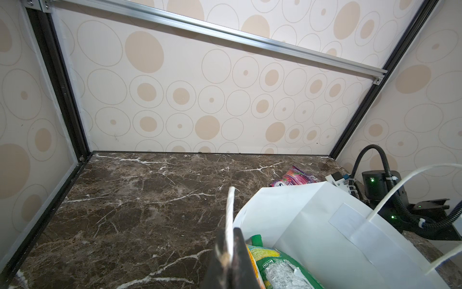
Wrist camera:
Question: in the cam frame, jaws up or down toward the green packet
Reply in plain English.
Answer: To aim directly at the green packet, the end effector must shift, in its own camera frame, down.

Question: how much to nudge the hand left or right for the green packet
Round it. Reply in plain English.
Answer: The lateral shift required before the jaws line up with the green packet is 7 cm right.

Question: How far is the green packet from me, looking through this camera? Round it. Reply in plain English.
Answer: Looking through the camera, the green packet is about 20 cm away.

